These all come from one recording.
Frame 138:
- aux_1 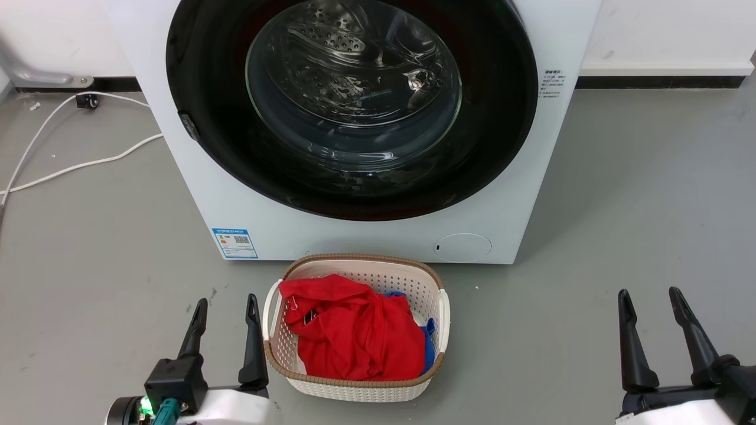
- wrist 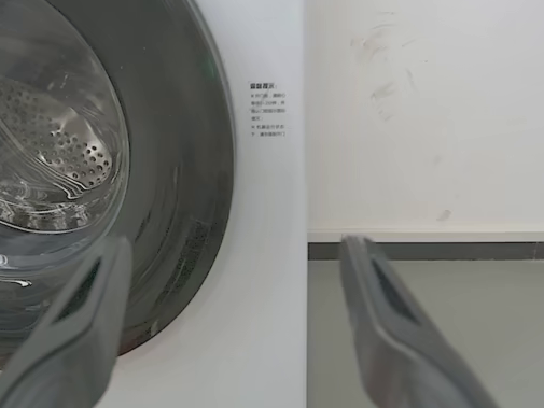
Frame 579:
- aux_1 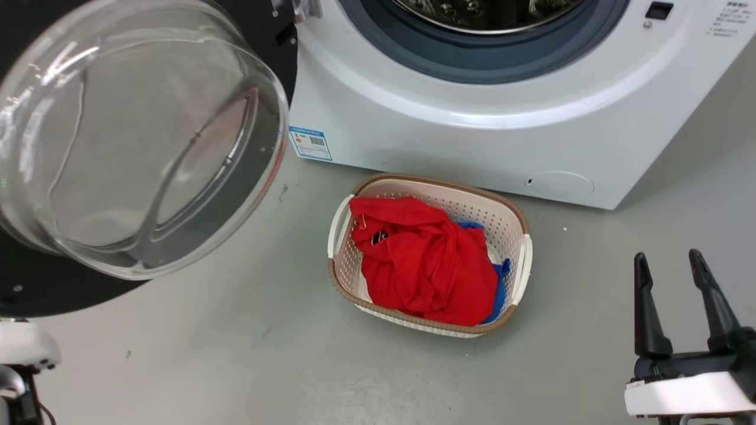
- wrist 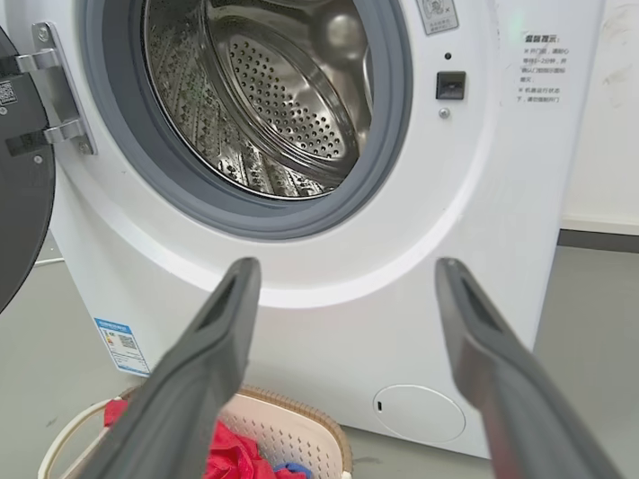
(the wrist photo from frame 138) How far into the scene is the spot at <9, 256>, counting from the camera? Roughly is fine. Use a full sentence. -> The camera is separated from the spot at <9, 256> by 56 centimetres.
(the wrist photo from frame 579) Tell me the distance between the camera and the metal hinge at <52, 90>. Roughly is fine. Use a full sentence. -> Looking through the camera, the metal hinge at <52, 90> is about 48 centimetres away.
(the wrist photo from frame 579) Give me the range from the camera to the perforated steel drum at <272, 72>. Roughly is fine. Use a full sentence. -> In camera coordinates, the perforated steel drum at <272, 72> has a depth of 75 centimetres.
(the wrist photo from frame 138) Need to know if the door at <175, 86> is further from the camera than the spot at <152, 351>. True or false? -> false
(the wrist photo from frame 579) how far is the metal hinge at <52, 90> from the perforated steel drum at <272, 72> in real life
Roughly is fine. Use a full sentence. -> From the perforated steel drum at <272, 72> to the metal hinge at <52, 90> it is 36 centimetres.
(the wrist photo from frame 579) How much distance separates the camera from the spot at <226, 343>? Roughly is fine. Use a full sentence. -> Along the camera's viewing axis, the spot at <226, 343> is 9 centimetres out.
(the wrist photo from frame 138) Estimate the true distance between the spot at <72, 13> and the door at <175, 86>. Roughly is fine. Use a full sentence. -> As the crow flies, the spot at <72, 13> to the door at <175, 86> is 10 centimetres.
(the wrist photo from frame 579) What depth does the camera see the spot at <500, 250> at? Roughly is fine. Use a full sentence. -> The spot at <500, 250> sits 39 centimetres from the camera.
